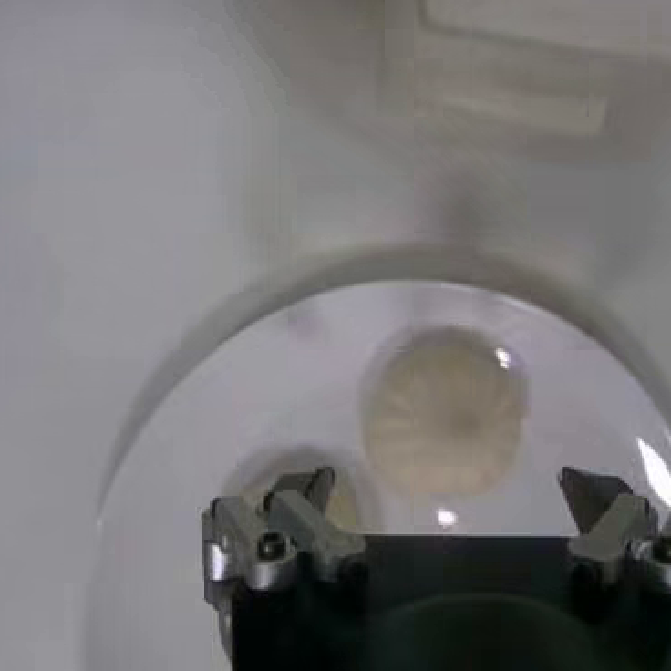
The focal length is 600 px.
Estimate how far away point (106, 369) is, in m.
0.299
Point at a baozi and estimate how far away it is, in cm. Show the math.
Position in the image: (447, 411)
Endpoints: (444, 329), (444, 496)
Span in the image = 496 - 329 = 167 px
True span ≈ 8.8 cm
Depth = focal length · true span / span in the image = 600 · 8.8 / 167 = 31.6 cm
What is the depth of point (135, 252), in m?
0.304
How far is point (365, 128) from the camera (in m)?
0.320
